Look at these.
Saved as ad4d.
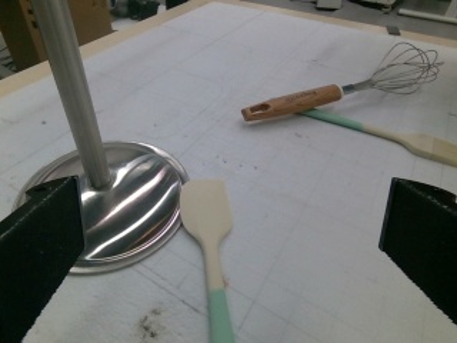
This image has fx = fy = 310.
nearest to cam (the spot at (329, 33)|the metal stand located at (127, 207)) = the metal stand located at (127, 207)
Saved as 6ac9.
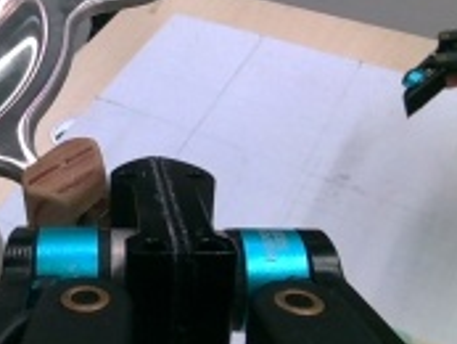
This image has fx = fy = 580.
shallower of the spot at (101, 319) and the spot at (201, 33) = the spot at (101, 319)
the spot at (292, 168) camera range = 24.4 inches
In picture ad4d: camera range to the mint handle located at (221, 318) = 7.6 inches
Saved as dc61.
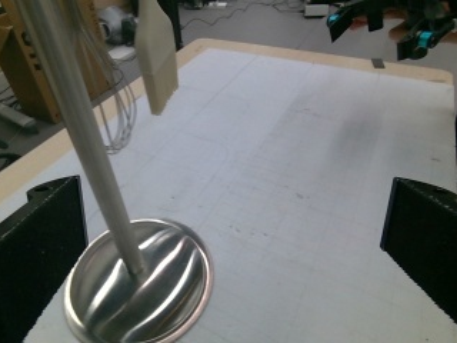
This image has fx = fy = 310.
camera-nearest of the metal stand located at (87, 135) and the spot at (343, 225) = the metal stand located at (87, 135)
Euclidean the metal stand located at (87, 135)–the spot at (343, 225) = 11.2 inches
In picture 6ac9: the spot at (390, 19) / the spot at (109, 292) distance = 74.8 inches
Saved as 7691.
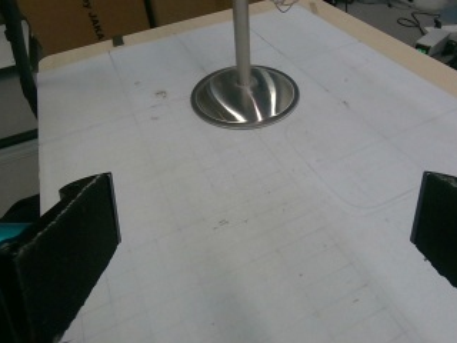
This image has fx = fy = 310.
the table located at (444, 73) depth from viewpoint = 17.8 inches
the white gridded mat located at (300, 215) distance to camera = 11.5 inches
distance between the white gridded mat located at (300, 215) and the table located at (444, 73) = 13.9 inches
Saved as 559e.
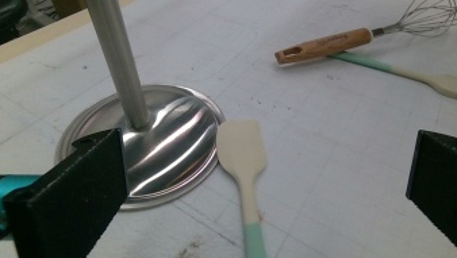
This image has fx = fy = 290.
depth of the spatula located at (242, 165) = 9.6 inches
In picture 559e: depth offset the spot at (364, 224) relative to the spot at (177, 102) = -3.4 inches
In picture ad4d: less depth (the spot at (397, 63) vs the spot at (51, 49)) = the spot at (51, 49)
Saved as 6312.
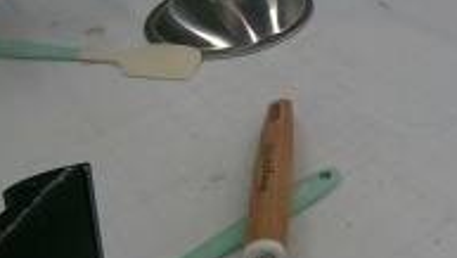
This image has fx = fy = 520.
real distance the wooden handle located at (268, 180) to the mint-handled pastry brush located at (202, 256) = 1.9 inches
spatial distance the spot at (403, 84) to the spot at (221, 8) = 7.0 inches
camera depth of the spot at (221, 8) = 17.6 inches
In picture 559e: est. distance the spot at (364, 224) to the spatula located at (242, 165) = 3.9 inches
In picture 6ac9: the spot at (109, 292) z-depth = 2.8 inches
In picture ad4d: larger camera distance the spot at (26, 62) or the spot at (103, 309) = the spot at (26, 62)
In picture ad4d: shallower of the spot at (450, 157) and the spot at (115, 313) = the spot at (115, 313)
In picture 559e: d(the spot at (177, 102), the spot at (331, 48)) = 7.3 inches
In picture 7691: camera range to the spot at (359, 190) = 12.0 inches
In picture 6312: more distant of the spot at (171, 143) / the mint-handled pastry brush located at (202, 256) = the spot at (171, 143)
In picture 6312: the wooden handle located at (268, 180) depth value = 10.0 inches
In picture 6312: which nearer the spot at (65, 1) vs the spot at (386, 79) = the spot at (386, 79)
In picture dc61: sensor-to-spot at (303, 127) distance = 19.4 inches
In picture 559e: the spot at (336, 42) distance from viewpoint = 13.1 inches
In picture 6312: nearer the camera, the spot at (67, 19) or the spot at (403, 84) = the spot at (403, 84)
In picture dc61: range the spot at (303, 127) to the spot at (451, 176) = 7.8 inches
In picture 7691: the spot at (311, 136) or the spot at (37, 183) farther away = the spot at (37, 183)
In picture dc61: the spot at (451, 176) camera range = 16.1 inches
